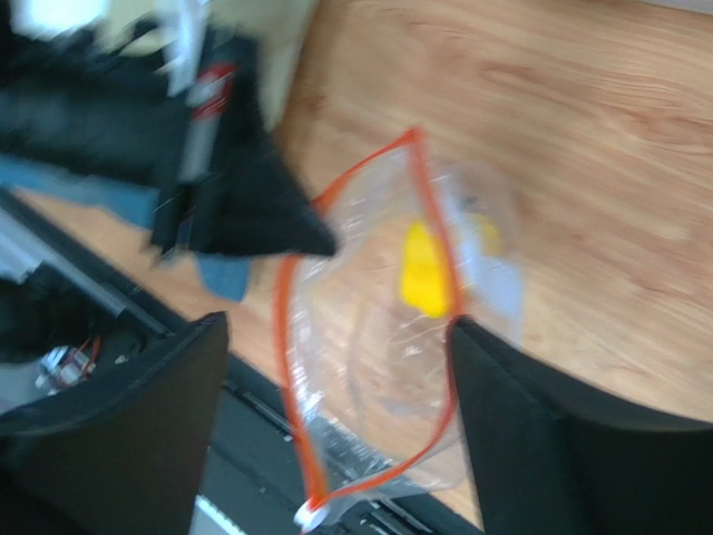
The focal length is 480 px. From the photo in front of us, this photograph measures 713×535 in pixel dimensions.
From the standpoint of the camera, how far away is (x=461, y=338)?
0.134 m

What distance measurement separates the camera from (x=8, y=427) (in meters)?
0.059

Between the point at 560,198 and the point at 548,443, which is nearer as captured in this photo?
the point at 548,443

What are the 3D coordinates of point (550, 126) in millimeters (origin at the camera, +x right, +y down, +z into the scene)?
(162, -118, 405)

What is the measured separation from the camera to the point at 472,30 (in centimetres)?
42.7

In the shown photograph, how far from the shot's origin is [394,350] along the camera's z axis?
0.450 m

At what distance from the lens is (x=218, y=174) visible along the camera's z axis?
217 mm

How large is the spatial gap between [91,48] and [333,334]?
0.329 m

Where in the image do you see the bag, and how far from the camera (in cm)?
(375, 334), 45.7 cm

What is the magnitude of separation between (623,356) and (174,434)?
0.381m

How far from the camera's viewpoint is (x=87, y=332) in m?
0.567

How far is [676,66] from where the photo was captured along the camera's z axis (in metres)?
0.375

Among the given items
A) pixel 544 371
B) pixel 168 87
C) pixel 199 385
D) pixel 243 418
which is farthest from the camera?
pixel 243 418

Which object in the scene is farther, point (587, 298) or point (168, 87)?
point (587, 298)

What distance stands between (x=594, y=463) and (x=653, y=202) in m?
0.381

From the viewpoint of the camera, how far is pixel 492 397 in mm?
106

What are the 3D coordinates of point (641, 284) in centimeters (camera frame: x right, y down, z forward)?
(22.3, 1.3, 38.2)

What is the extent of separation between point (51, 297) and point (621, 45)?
650mm
